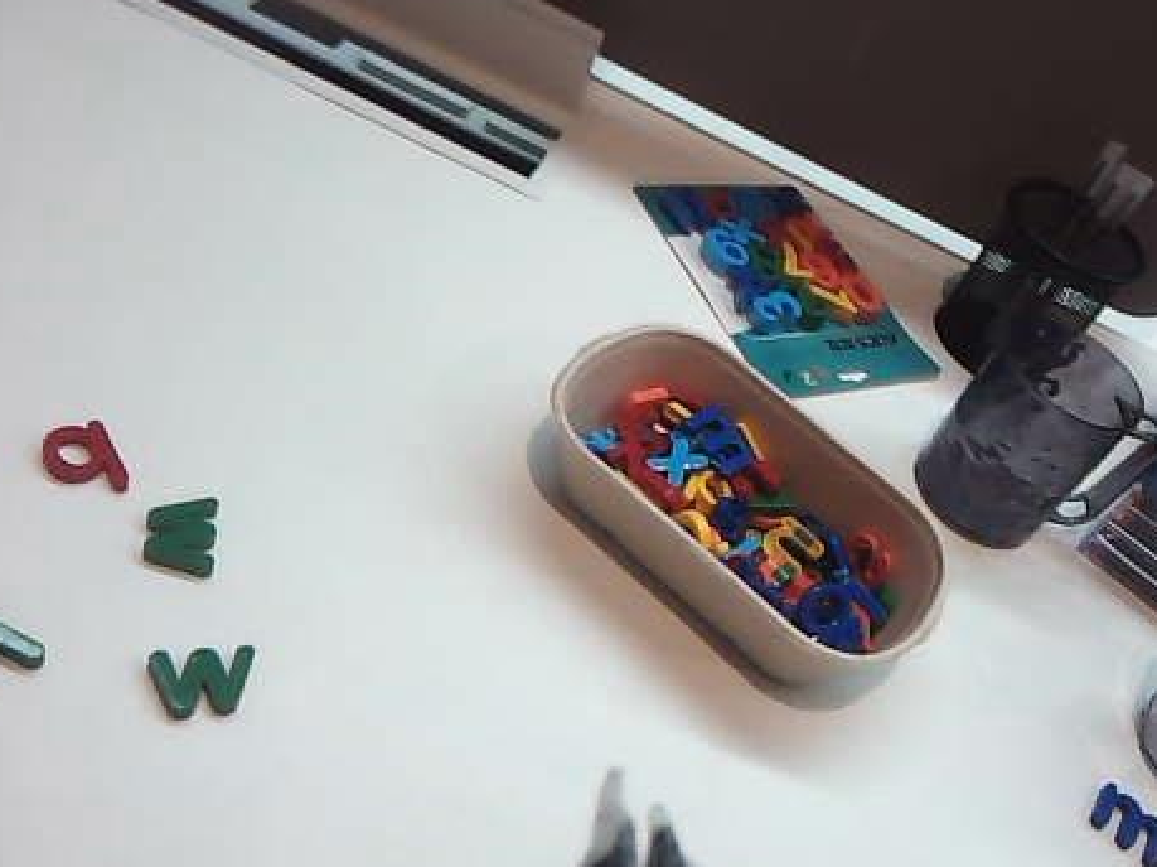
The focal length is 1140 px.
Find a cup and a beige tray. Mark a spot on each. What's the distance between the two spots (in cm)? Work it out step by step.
Cup: pixel (1044, 414), depth ≈ 54.2 cm
Beige tray: pixel (833, 485), depth ≈ 53.3 cm
Offset across the image ≈ 10.6 cm
Depth offset = 54.2 - 53.3 = 0.9 cm
Straight-line distance = √(offset across the image² + depth offset²) = √(10.6² + 0.9²) = 10.6 cm
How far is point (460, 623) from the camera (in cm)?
44.1
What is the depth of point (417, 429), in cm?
49.8
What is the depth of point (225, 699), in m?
0.38
